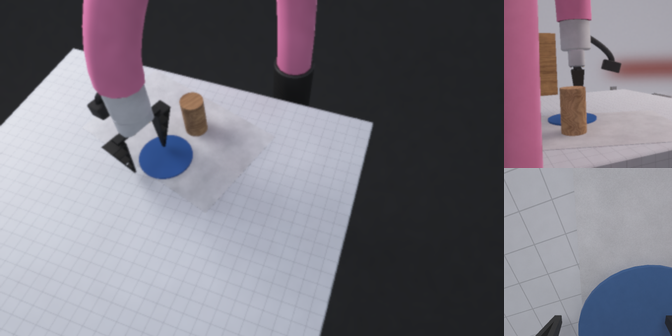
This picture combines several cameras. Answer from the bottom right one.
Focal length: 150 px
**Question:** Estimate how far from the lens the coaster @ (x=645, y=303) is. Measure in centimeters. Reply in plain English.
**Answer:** In camera coordinates, the coaster @ (x=645, y=303) has a depth of 10 centimeters.

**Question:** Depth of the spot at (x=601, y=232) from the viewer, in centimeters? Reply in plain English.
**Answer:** The range from the camera to the spot at (x=601, y=232) is 10 centimeters.

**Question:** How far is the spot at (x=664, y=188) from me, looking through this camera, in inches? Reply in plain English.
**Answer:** The range from the camera to the spot at (x=664, y=188) is 3 inches.

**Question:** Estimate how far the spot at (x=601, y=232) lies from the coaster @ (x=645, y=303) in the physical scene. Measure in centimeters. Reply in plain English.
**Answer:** Between the coaster @ (x=645, y=303) and the spot at (x=601, y=232), the distance is 6 centimeters.

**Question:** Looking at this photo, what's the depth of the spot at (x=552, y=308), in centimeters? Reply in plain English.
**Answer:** The distance from the camera to the spot at (x=552, y=308) is 11 centimeters.

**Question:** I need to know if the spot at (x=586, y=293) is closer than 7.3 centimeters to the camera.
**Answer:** No.

